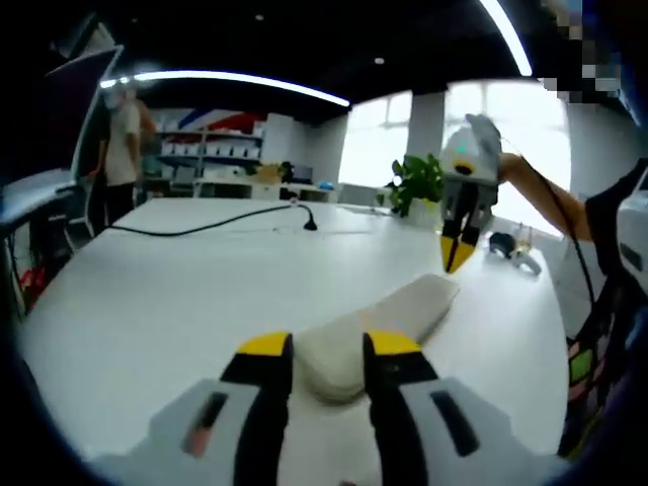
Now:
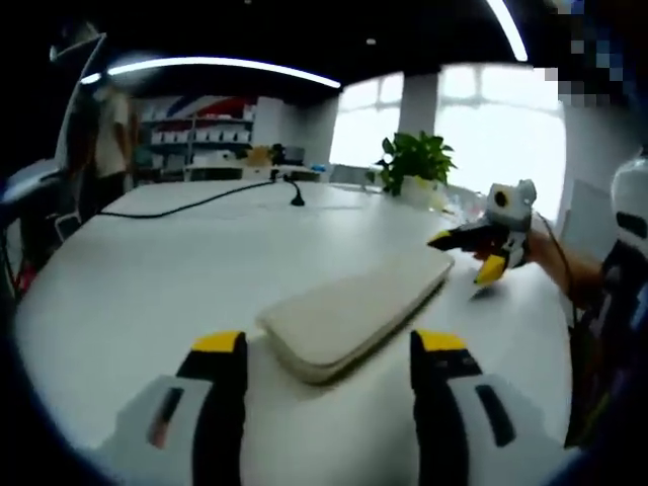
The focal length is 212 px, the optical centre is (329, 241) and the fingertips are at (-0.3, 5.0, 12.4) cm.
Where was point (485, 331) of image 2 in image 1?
[489, 354]
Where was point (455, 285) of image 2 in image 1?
[461, 310]
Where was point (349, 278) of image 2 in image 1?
[365, 309]
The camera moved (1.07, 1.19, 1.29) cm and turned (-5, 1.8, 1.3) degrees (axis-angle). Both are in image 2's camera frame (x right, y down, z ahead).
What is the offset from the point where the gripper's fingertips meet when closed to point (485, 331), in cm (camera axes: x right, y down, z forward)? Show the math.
Match in image 1: (489, 354)
Lens distortion: too large to triangulate
Depth ≈ 14.5 cm
Right of the camera ≈ 14.6 cm
Down from the camera ≈ 8.5 cm
From the fingertips = (right, down, depth) - fingertips = (14.6, 8.5, 14.5) - (-0.3, 5.0, 12.4) = (14.9, 3.5, 2.1) cm
Between the fingers? no
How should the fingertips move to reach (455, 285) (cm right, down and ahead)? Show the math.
Match in image 1: (461, 310)
Lens distortion: too large to triangulate
Depth ≈ 22.8 cm
Right of the camera ≈ 15.7 cm
Down from the camera ≈ 5.5 cm
From the fingertips = (right, down, depth) - fingertips = (15.7, 5.5, 22.8) - (-0.3, 5.0, 12.4) = (16.0, 0.5, 10.4) cm
Between the fingers? no
